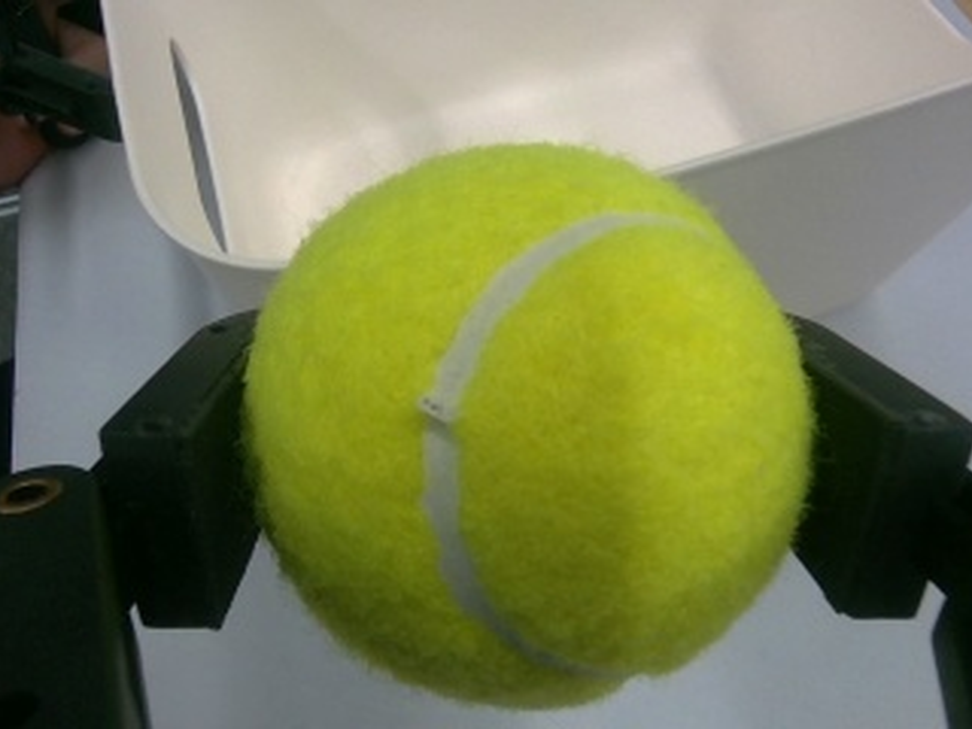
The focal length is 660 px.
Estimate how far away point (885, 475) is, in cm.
7.3
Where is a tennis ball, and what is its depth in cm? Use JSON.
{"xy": [527, 414], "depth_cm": 6.2}
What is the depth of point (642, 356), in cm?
6.3
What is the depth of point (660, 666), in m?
0.07
